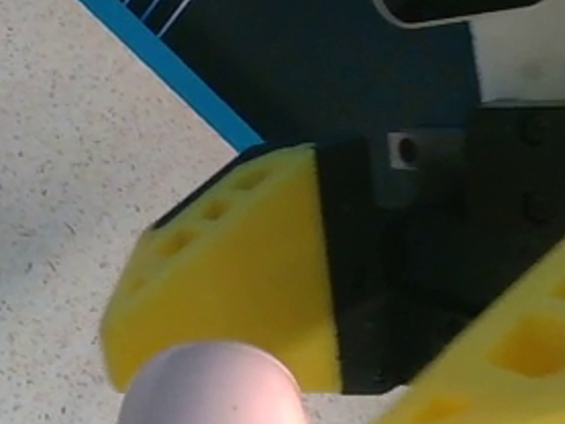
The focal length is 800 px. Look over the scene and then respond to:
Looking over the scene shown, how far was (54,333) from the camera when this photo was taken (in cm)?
34.6

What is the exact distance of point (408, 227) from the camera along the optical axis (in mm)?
188

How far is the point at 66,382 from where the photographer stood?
1.090 ft

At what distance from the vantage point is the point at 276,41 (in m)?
0.616

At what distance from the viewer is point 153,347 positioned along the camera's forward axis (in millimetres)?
153

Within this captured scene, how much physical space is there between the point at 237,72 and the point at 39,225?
0.925ft

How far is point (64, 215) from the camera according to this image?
0.405m

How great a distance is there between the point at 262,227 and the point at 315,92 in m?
0.466

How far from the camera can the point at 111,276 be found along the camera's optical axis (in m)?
0.399

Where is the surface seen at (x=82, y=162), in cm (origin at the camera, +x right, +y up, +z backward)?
(-11.4, 2.8, -44.7)

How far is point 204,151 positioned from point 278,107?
0.104m

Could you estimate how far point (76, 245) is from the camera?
0.396 meters

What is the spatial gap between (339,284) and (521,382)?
0.091 meters

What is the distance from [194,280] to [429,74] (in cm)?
46.9

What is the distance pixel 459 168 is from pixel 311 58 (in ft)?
1.445

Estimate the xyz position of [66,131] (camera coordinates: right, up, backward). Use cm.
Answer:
(-12.5, 4.6, -45.5)

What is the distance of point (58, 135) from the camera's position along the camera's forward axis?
17.61 inches

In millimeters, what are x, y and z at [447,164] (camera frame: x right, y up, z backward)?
(37, 10, -187)
